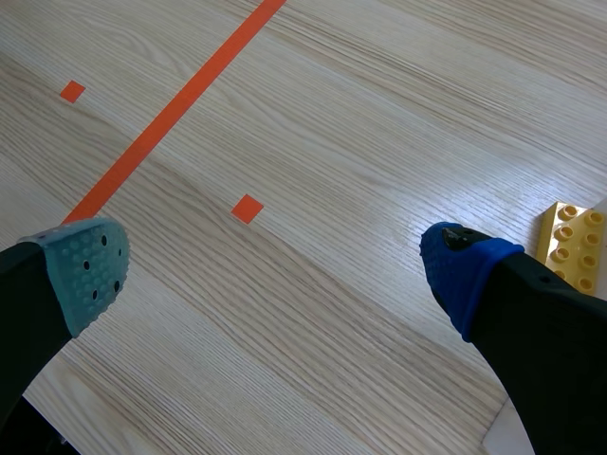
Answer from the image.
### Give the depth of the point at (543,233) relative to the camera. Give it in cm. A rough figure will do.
Approximately 27 centimeters.

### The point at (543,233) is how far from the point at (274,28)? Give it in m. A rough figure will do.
Approximately 0.30 meters.

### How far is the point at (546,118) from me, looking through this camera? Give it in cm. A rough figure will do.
Approximately 31 centimeters.

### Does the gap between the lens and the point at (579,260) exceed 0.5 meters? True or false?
False.

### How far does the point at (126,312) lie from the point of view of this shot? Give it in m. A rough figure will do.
Approximately 0.28 meters.

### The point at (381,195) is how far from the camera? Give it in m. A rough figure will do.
Approximately 0.30 meters.

